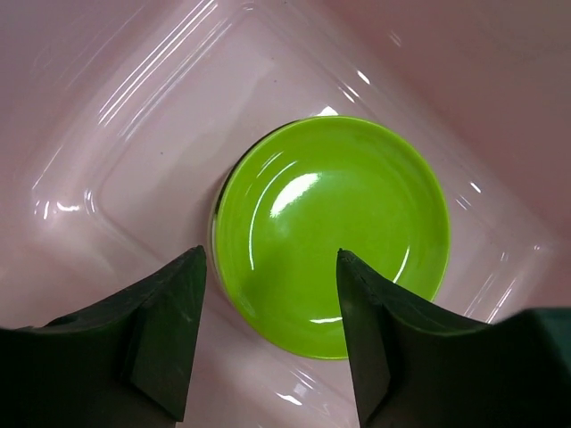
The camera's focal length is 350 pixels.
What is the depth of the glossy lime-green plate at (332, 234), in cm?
22.1
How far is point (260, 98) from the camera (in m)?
0.27
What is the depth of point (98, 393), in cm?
6.4
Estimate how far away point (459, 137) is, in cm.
28.8
